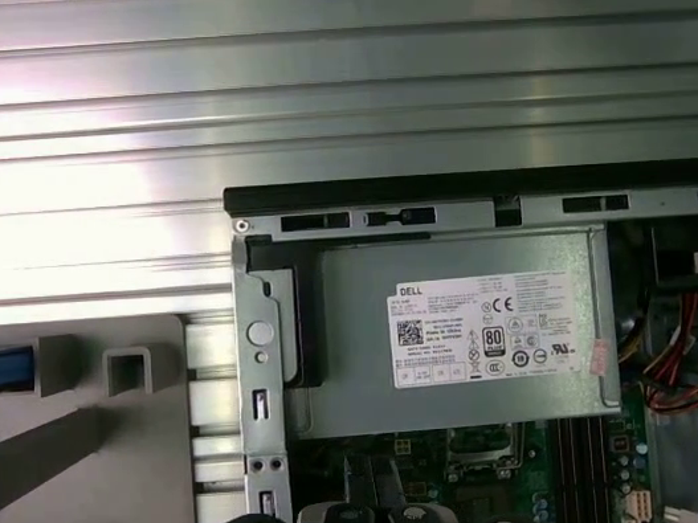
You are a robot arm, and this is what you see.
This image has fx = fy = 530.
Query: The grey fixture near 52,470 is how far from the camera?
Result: 29.4 cm
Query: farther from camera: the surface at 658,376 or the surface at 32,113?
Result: the surface at 32,113
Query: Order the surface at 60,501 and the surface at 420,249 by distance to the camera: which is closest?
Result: the surface at 420,249
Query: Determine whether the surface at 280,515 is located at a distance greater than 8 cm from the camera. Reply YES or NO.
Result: YES
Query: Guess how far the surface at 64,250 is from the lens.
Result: 36.9 cm
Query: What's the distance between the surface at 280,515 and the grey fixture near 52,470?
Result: 18.2 cm
